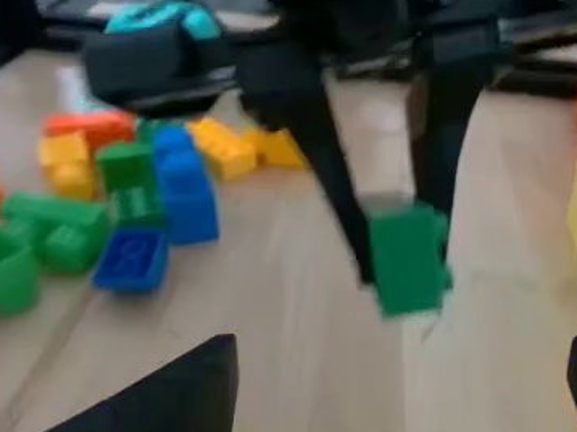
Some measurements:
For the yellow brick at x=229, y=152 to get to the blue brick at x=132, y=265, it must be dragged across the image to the left.
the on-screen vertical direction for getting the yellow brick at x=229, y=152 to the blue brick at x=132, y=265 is down
